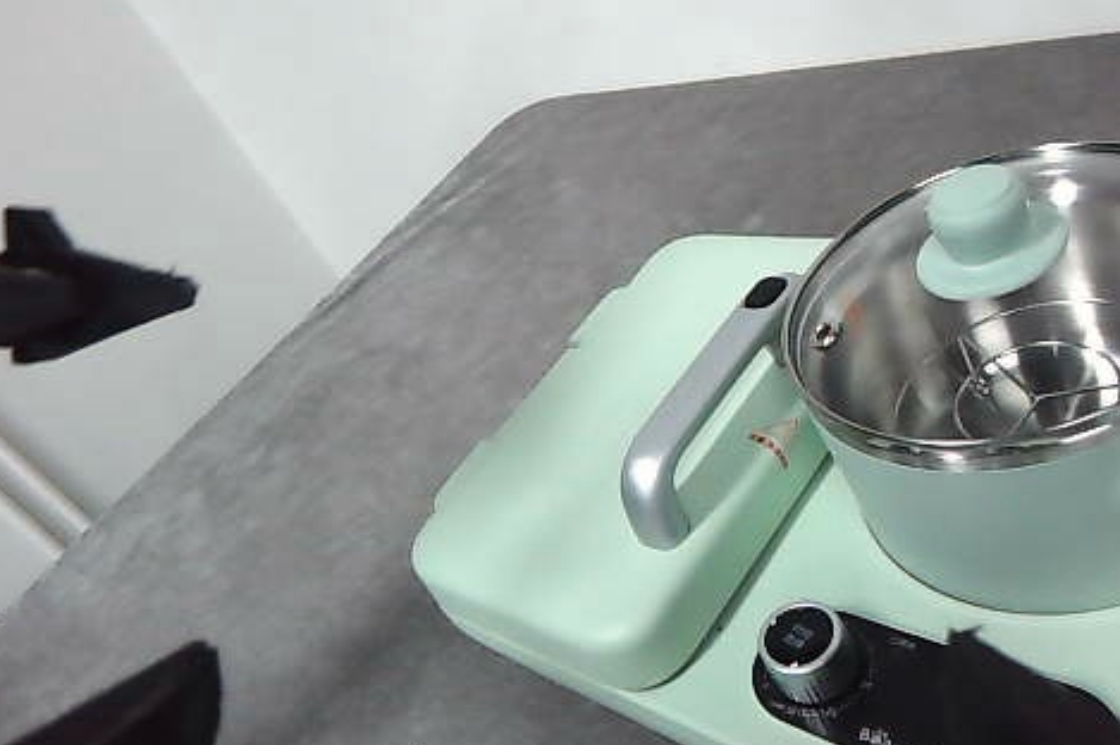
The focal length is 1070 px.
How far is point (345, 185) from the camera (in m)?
1.447
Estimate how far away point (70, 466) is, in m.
1.401
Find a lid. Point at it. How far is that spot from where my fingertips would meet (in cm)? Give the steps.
Where the fingertips would meet: at (588, 673), depth ≈ 12.3 cm
Lid: at (1047, 297), depth ≈ 36.3 cm
Forward = object depth − fingertip depth = 36.3 − 12.3 = 24.0 cm
Right of the fingertips ≈ 15.6 cm
Down from the fingertips ≈ -6.9 cm
Straight-line distance = √(forward² + right² + down²) = √(24.0² + 15.6² + (-6.9)²) = 29.4 cm
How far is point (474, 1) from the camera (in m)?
1.046
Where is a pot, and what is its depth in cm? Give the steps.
Pixel: (1025, 352)
Edge pixels: (969, 600), (1069, 145)
Apparent size = √((1069 − 969)² + (600 − 145)²) = 466 px
Real size ≈ 17.0 cm
Distance from the camera = focal length × real size / apparent size = 1070 × 17.0 / 466 = 39.0 cm
